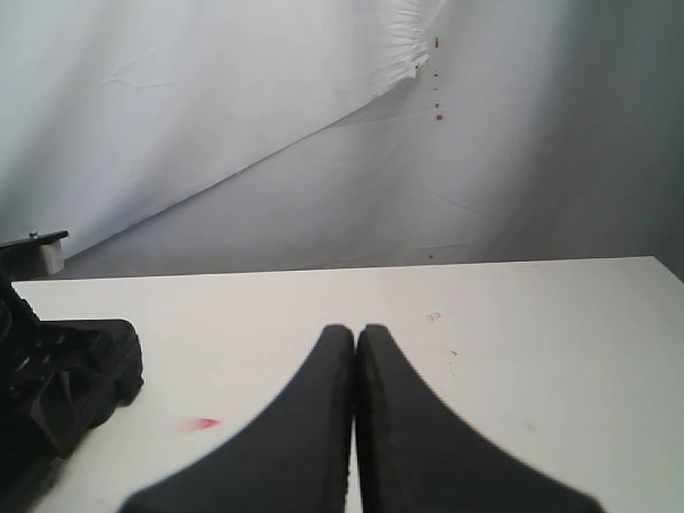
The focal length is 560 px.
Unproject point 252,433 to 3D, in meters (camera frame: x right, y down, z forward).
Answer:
(-0.012, 0.023, 0.075)

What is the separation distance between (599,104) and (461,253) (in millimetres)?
329

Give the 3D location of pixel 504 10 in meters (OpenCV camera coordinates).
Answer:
(0.246, -0.373, 0.842)

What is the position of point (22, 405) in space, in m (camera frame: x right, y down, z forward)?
(-0.214, 0.099, 0.384)

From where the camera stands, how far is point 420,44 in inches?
34.15

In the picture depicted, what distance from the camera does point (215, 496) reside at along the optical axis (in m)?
0.06

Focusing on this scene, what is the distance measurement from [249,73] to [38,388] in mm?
633

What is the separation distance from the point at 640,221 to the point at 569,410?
2.088 feet

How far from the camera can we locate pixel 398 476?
6.3 centimetres

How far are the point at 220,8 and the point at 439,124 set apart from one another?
39.0cm

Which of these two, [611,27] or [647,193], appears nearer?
[611,27]

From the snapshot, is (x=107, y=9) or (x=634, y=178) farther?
(x=634, y=178)

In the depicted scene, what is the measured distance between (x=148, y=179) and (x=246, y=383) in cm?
58.4

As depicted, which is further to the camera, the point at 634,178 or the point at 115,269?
the point at 115,269

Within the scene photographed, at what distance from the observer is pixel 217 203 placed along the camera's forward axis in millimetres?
993

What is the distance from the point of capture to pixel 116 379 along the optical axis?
478mm

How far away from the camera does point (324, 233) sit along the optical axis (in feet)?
3.31

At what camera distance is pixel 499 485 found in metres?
0.06

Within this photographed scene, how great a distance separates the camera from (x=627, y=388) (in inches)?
18.54

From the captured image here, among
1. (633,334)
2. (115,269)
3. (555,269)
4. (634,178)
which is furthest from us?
(115,269)

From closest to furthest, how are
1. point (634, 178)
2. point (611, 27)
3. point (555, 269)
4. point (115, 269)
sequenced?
point (555, 269), point (611, 27), point (634, 178), point (115, 269)

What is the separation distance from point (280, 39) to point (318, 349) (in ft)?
2.80

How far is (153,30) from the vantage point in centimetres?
87.4
